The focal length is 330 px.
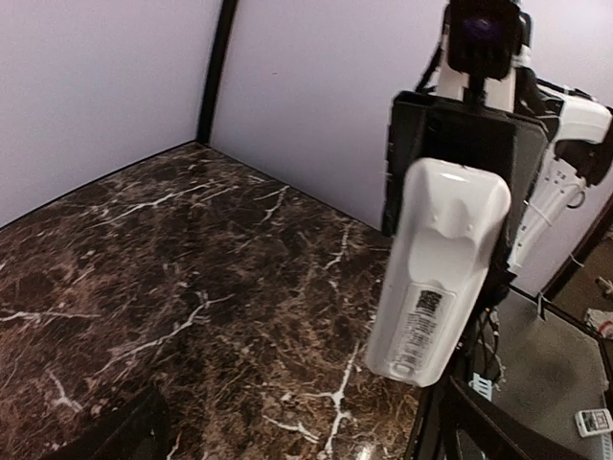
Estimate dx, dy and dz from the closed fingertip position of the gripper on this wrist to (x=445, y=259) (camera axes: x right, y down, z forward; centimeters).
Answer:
(6.3, -4.2, 4.3)

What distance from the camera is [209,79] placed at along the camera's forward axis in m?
0.806

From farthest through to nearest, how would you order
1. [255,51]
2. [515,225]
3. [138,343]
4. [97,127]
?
1. [255,51]
2. [97,127]
3. [138,343]
4. [515,225]

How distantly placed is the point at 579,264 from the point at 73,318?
0.987 metres

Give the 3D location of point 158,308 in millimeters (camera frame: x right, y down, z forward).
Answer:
(-191, 105, 413)

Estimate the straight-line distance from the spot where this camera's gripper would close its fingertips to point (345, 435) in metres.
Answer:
0.315

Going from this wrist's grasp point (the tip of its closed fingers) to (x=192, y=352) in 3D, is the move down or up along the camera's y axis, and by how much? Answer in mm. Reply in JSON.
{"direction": "down", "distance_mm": 97}

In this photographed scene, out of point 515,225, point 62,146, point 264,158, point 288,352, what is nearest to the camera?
point 515,225

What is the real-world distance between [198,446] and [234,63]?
0.839m

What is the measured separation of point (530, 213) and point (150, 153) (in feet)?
2.689

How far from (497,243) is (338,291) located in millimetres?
419

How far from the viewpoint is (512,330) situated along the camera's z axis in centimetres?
56.2

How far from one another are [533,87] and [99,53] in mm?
669

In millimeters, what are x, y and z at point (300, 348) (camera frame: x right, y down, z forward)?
(2, 159, 428)

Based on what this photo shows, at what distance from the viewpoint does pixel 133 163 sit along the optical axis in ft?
2.297

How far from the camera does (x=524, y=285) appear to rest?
26.97 inches

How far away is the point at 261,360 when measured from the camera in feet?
1.299

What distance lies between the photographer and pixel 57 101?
44.8 centimetres

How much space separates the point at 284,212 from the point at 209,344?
1.150 ft

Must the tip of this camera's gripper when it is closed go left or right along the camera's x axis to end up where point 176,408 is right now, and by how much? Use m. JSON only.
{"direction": "left", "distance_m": 0.138}

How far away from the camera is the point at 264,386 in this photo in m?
0.368

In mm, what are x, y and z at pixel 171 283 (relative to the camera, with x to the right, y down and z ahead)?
(-185, 76, 453)

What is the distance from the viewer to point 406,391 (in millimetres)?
408

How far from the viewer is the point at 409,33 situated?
573 mm

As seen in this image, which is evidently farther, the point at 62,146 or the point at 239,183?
the point at 239,183

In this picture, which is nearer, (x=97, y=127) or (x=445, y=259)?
(x=445, y=259)
